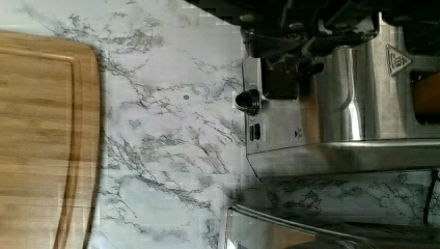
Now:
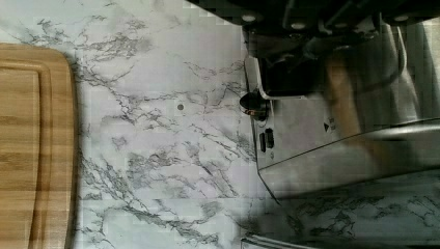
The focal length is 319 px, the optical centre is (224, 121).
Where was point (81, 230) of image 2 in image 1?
[102, 193]
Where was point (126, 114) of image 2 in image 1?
[141, 101]
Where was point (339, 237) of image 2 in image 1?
[307, 211]
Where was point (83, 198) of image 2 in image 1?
[104, 167]
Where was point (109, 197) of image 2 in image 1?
[125, 168]
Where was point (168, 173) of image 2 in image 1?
[173, 151]
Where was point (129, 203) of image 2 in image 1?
[141, 173]
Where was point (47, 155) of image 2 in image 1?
[77, 132]
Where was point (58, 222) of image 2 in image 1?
[86, 185]
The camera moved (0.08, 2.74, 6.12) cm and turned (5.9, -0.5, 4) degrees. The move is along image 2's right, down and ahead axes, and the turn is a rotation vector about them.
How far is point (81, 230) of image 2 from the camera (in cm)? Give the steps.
Match in image 1: (102, 193)
Lens distortion: small
Corrected for the turn = (102, 193) rotated by (-5.9, 0.5, -4) degrees = (108, 237)
Shift in x = 108 − 81 = 27 px
Pixels from centre = 108 − 224 = -116 px
Depth = (focal length × move right − pixels from centre × move ahead) / shift = (319 × 0.08 − (-116) × 6.12) / 27 = (25.52 − (-709.92)) / 27 = 735.44 / 27 = 27.2 cm
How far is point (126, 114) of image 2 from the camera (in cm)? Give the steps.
Match in image 1: (141, 101)
Lens distortion: small
Corrected for the turn = (141, 101) rotated by (-5.9, 0.5, -4) degrees = (144, 140)
Shift in y = 140 − 114 = 26 px
Pixels from centre = 140 − 121 = 19 px
Depth = (focal length × move down − pixels from centre × move ahead) / shift = (319 × 2.74 − 19 × 6.12) / 26 = (874.06 − 116.28) / 26 = 757.78 / 26 = 29.1 cm
